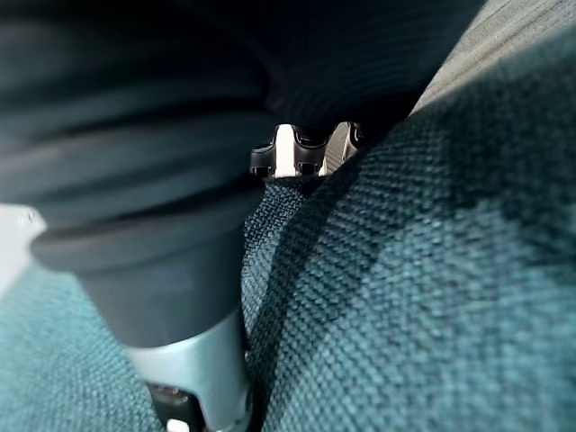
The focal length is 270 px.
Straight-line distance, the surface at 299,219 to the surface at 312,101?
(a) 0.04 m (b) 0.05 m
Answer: a
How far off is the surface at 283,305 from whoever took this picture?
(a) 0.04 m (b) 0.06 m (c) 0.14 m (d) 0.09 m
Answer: d
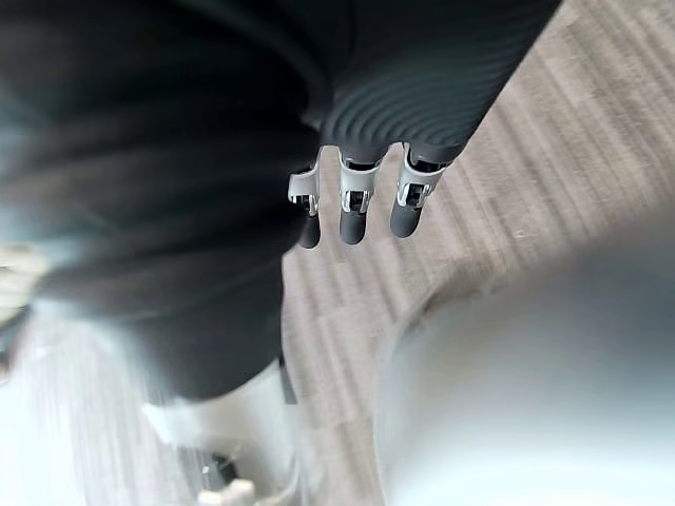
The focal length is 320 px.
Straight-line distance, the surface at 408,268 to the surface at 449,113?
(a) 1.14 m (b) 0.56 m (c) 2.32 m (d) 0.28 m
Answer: b
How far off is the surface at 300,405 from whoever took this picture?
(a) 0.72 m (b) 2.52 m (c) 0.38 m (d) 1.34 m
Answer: a
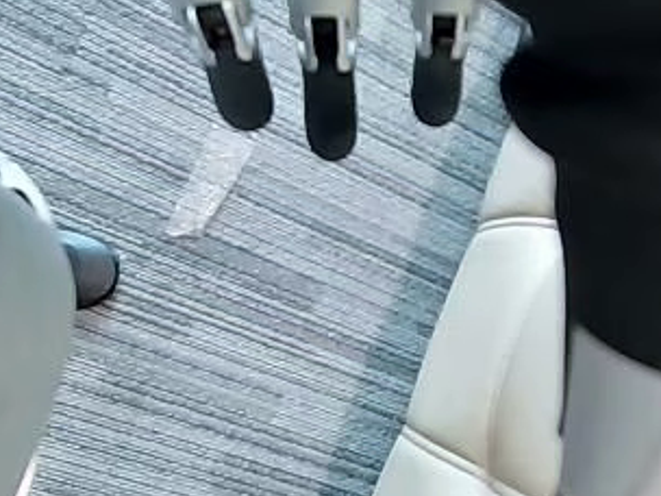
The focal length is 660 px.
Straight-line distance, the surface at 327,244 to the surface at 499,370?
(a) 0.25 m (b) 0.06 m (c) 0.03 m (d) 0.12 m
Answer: a
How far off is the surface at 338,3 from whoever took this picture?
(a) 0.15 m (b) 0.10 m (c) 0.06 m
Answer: a
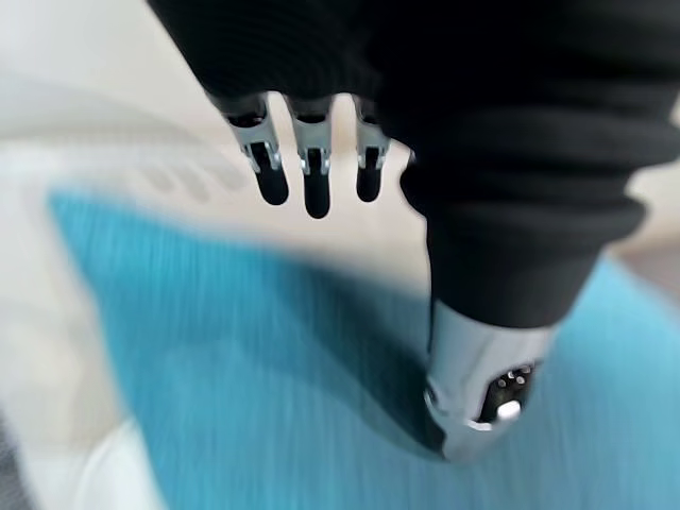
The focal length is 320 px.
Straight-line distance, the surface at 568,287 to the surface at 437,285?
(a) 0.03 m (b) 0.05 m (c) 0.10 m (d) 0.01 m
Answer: a
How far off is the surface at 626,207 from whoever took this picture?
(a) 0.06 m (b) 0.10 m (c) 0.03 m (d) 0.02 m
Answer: a
